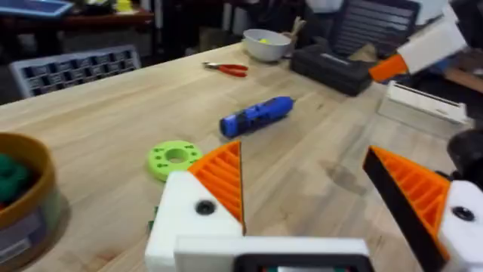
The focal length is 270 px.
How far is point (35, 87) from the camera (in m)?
1.343
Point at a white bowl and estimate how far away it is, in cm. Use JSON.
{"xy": [266, 44], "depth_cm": 83.6}
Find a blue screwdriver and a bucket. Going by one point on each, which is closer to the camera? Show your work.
Blue screwdriver: at (256, 115), depth ≈ 55.8 cm
Bucket: at (22, 204), depth ≈ 26.3 cm
Comparison: 26.3 < 55.8
Closer: bucket
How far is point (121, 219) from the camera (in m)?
0.368
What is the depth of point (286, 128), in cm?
60.5
